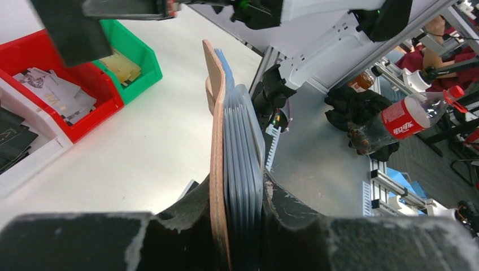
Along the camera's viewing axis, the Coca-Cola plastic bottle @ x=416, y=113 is 674 millimeters out.
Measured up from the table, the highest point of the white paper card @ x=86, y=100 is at 16 millimeters.
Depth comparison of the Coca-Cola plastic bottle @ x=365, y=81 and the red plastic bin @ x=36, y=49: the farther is the Coca-Cola plastic bottle.
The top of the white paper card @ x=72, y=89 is 22 millimeters above the table.
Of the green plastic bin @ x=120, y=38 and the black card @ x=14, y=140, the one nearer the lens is the black card.
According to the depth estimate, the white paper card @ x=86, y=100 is 476 millimeters from the camera.
